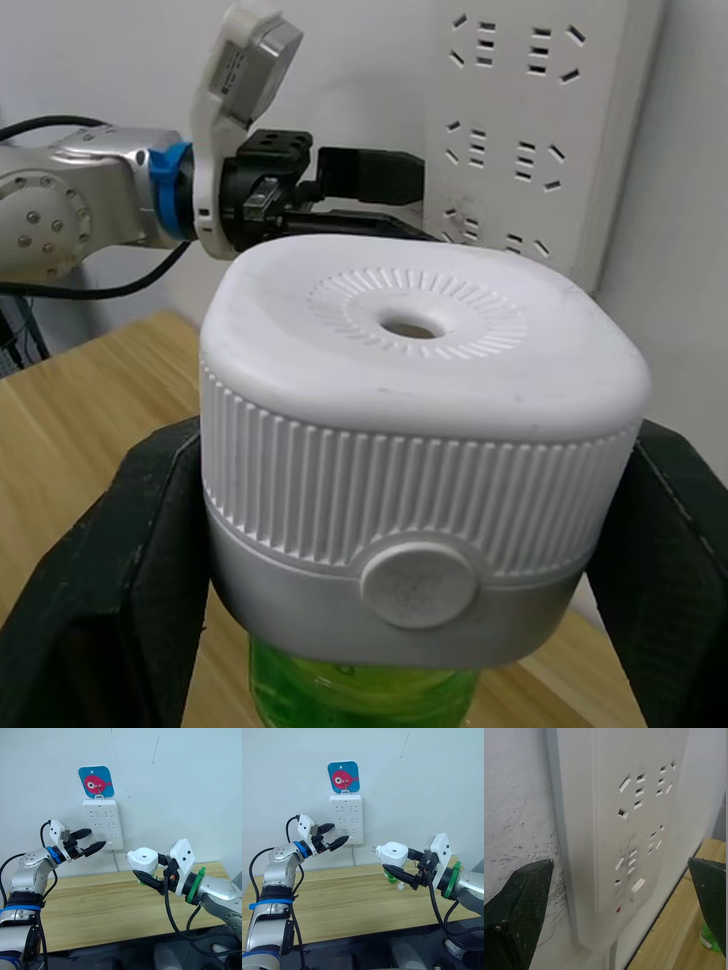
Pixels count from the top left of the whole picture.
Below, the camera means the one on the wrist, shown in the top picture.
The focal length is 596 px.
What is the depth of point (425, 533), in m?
0.064
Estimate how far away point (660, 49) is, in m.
0.226
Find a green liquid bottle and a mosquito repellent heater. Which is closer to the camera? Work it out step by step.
Green liquid bottle: pixel (361, 690), depth ≈ 8.2 cm
Mosquito repellent heater: pixel (424, 448), depth ≈ 6.1 cm
Compare the depths: 6.1 < 8.2
Closer to the camera: mosquito repellent heater
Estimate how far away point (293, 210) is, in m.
0.285
